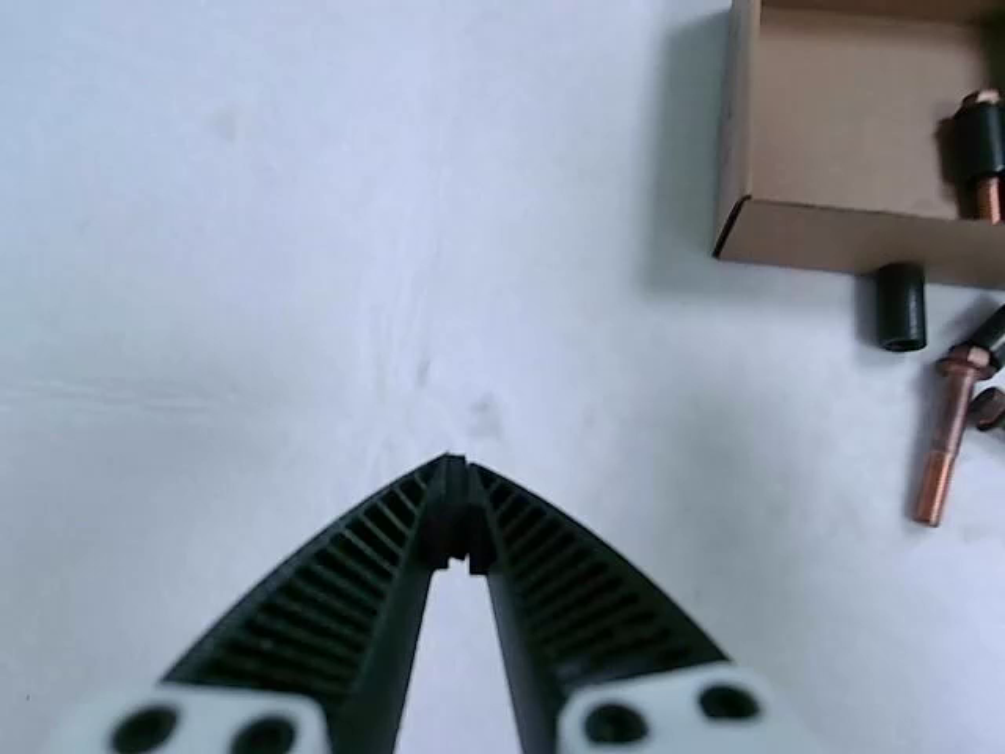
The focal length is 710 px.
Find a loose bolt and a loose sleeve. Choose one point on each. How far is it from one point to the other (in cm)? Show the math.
Loose bolt: pixel (942, 448), depth ≈ 27.7 cm
Loose sleeve: pixel (899, 307), depth ≈ 28.8 cm
Offset in the image plane ≈ 5.7 cm
Depth offset = 28.8 - 27.7 = 1.1 cm
Straight-line distance = √(offset in the image plane² + depth offset²) = √(5.7² + 1.1²) = 5.8 cm
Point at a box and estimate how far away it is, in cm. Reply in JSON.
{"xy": [848, 239], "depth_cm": 28.2}
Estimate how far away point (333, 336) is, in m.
0.313
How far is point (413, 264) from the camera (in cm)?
32.3
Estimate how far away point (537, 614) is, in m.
0.093
